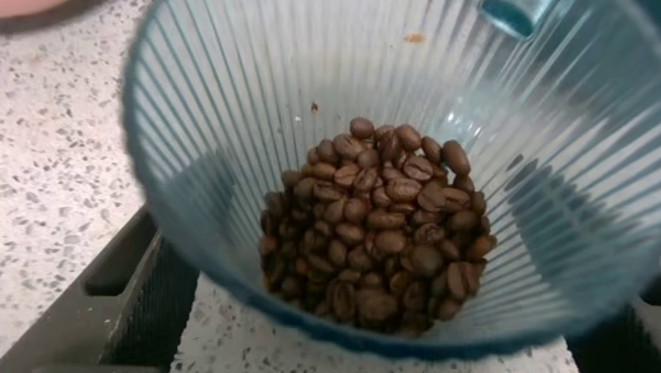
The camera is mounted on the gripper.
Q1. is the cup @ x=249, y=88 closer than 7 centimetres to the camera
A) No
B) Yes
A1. A)

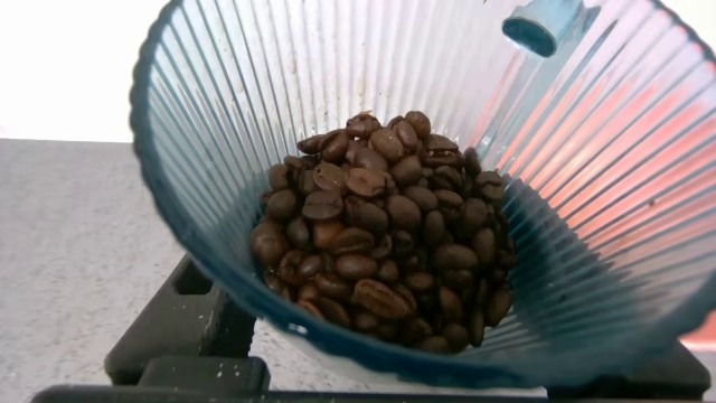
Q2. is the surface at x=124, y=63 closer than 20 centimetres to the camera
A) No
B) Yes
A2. A)

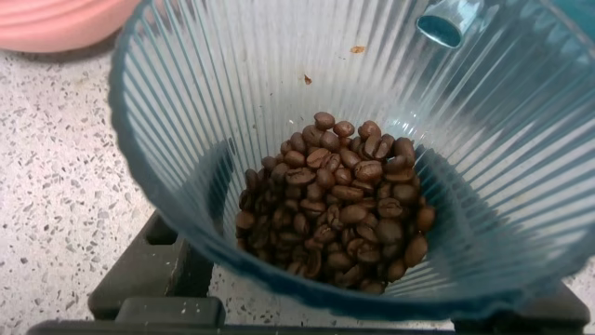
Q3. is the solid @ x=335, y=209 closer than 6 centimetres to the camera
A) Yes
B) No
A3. B)

